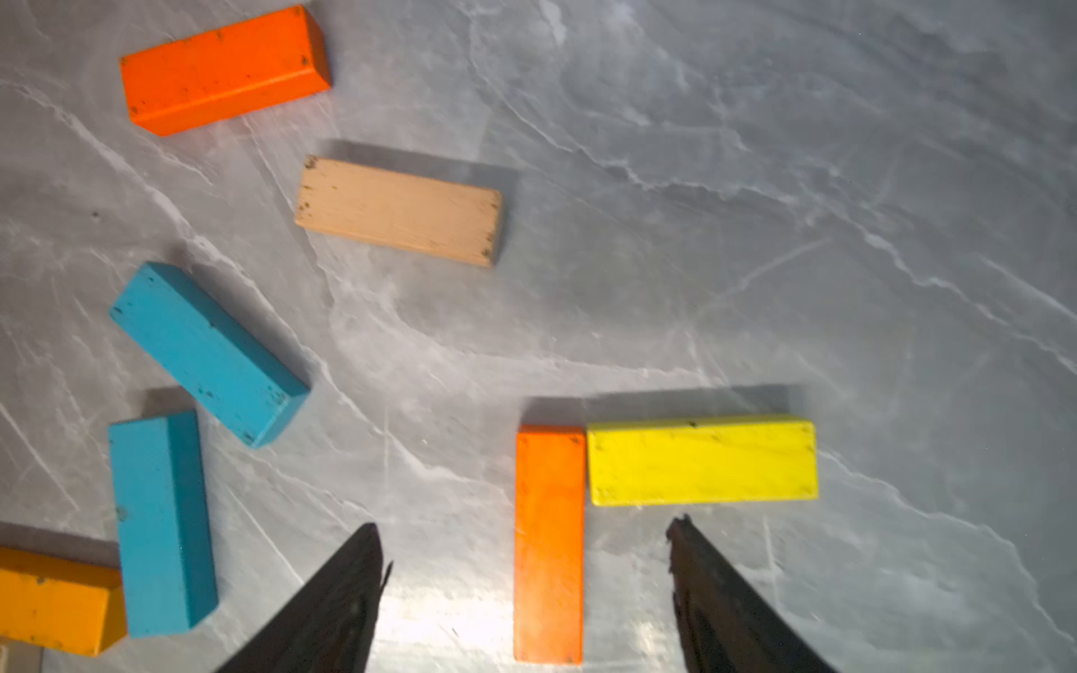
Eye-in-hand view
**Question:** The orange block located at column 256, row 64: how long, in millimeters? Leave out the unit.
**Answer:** 96

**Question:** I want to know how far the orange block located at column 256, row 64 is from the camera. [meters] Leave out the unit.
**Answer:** 0.172

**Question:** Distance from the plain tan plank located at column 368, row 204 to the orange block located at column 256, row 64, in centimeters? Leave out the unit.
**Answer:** 8.1

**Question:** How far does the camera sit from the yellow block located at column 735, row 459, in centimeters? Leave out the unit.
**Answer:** 15.3

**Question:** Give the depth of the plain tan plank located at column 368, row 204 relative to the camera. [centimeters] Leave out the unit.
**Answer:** 16.8

